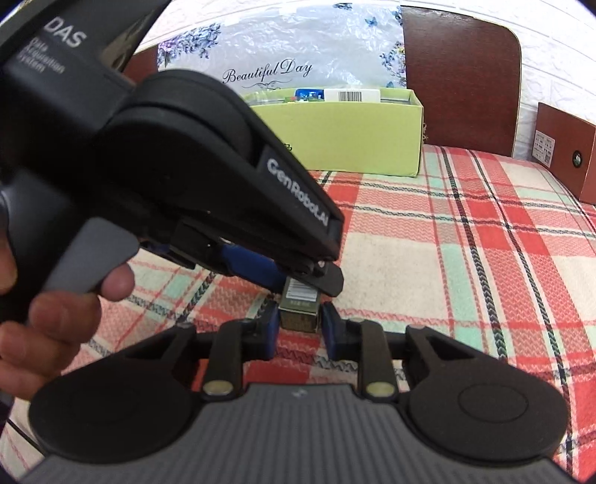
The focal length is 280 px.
> Distance of the spot at [252, 89] from the lens?
445 millimeters
> Check: the spot at [407, 157] nearer than 500 millimeters to camera?
yes
> distance camera the spot at [289, 120]
307 millimeters
